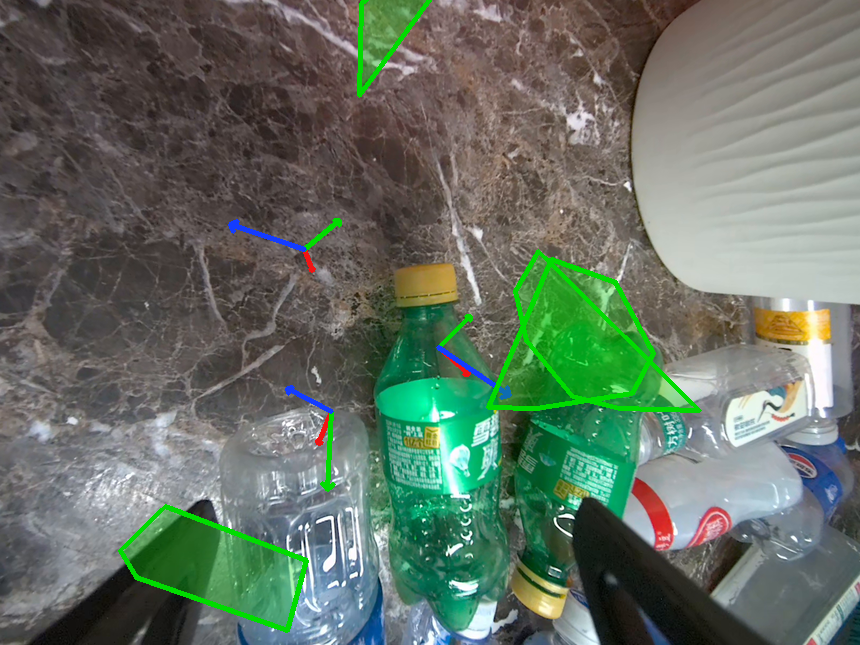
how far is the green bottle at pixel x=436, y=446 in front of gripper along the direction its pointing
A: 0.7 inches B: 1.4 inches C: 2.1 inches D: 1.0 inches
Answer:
C
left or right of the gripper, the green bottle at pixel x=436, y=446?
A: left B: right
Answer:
B
